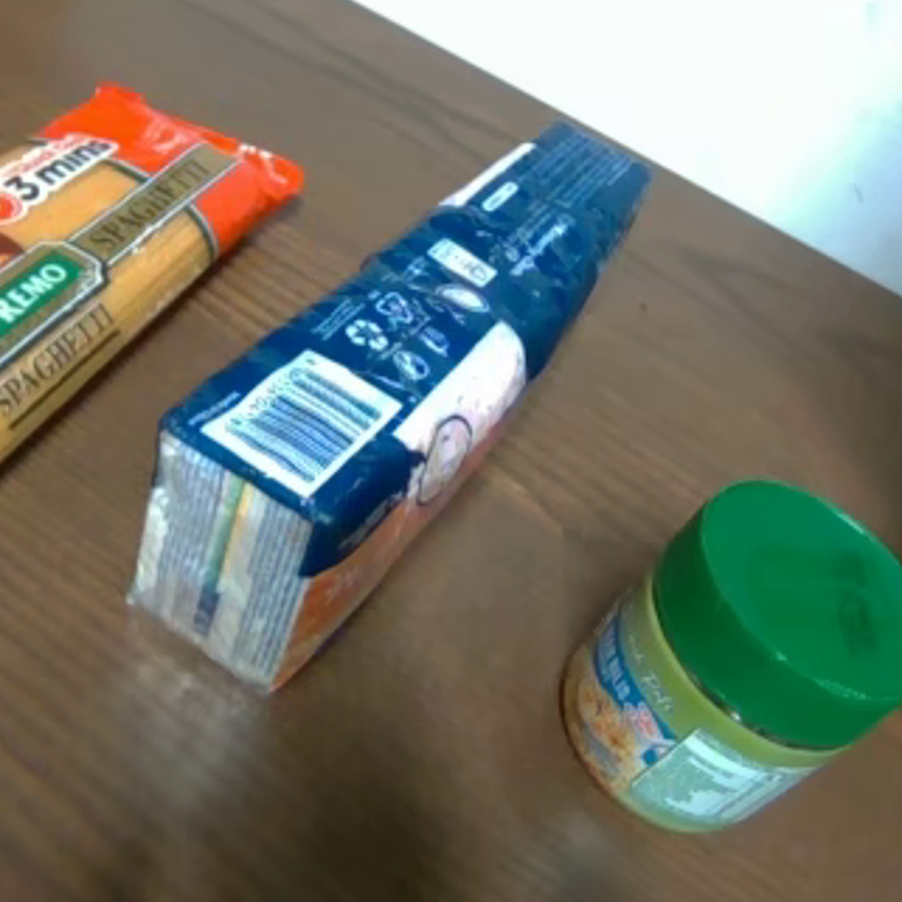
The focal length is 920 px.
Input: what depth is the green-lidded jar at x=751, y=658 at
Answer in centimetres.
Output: 21.3 cm.
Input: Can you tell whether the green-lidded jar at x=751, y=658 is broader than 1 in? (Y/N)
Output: Y.
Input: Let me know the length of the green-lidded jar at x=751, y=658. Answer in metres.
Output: 0.099 m.
